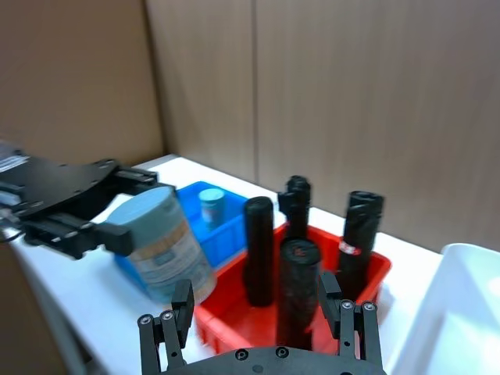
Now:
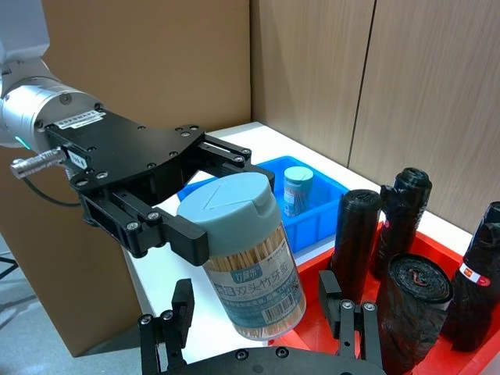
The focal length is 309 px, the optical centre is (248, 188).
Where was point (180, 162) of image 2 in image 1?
[101, 188]
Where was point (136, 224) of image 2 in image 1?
[74, 232]
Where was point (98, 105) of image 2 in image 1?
[18, 151]
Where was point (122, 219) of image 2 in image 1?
[61, 231]
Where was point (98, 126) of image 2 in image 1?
[24, 168]
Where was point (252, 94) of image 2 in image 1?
[163, 129]
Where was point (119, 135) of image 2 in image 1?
[46, 172]
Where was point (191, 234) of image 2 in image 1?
[118, 232]
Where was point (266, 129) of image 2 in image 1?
[181, 160]
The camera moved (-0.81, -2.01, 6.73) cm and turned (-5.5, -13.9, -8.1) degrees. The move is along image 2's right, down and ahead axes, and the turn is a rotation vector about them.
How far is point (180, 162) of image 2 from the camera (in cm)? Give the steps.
Match in image 1: (101, 188)
Lens distortion: small
Without the rotation = (101, 188) rotated by (5.5, 13.9, 8.1) degrees = (187, 145)
Disparity in y = 145 - 162 = -17 px
Pixels from centre = 145 - 188 = -43 px
Depth = (focal length * move down - pixels from centre * move ahead) / disparity = (309 * (-2.01) - (-43) * 6.73) / (-17) = (-621.09 - (-289.39)) / (-17) = -331.7 / (-17) = 19.5 cm
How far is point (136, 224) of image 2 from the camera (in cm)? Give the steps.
Match in image 1: (74, 232)
Lens distortion: small
Without the rotation = (74, 232) rotated by (5.5, 13.9, 8.1) degrees = (161, 182)
Disparity in y = 182 - 224 = -42 px
Pixels from centre = 182 - 188 = -6 px
Depth = (focal length * move down - pixels from centre * move ahead) / disparity = (309 * (-2.01) - (-6) * 6.73) / (-42) = (-621.09 - (-40.38)) / (-42) = -580.71 / (-42) = 13.8 cm
